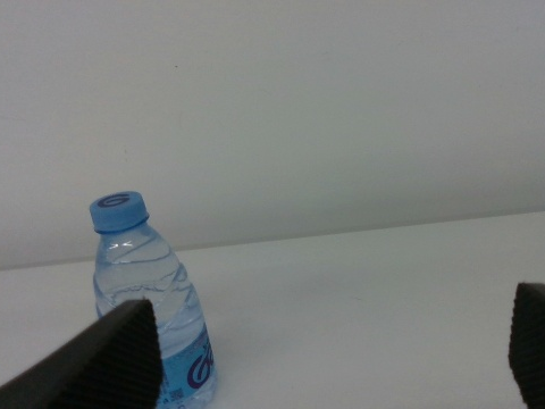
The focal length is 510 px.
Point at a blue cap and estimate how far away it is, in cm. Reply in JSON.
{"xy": [118, 211], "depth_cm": 32.5}
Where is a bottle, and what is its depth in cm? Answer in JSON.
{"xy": [141, 273], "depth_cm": 32.5}
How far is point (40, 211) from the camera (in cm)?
64.6
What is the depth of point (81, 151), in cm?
61.9
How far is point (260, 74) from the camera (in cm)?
59.3
